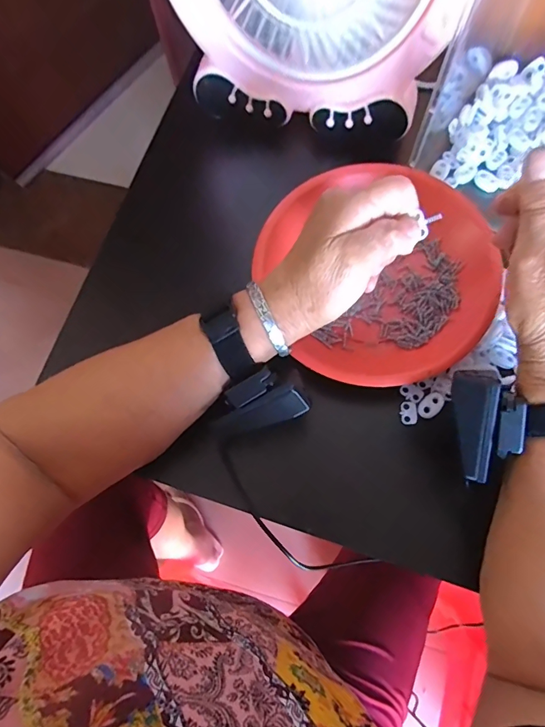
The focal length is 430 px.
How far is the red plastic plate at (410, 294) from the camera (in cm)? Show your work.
Endpoints: (251, 275), (503, 275)
Real size ≈ 21.0 cm
Apparent size = 503 - 251 = 252 px
Depth = focal length × real size / apparent size = 430 × 21.0 / 252 = 35.8 cm
